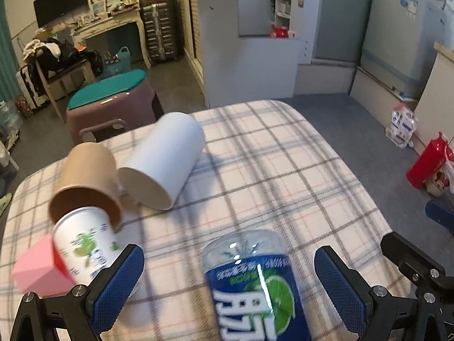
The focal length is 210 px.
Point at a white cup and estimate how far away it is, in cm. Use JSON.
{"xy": [165, 166], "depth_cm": 19.5}
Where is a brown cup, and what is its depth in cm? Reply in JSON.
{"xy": [88, 179], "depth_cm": 16.4}
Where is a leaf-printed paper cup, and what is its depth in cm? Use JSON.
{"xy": [88, 243], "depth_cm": 14.4}
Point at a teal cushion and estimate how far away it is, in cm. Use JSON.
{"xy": [108, 88], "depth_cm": 56.8}
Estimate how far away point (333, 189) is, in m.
0.241
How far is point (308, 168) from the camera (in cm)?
26.3
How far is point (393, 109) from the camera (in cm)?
100.9
